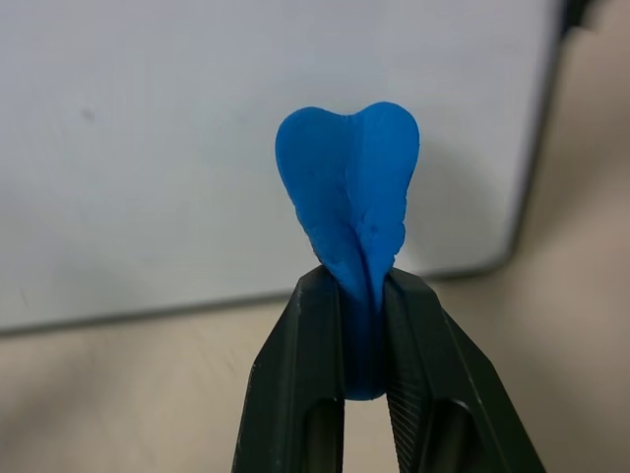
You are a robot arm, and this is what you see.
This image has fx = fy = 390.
What's the camera depth reading for the blue eraser at x=349, y=188, in millimeters?
93mm.
How far would I have to move to get from the spot at pixel x=439, y=308 to the blue eraser at x=349, y=188 in a straight line, in millimeters?
34mm.
What distance is the spot at pixel x=439, y=308 from the camera at, in millimeters?
76mm.
Let me know whether the spot at pixel x=456, y=362 is farther from the camera than 50mm.
Yes.
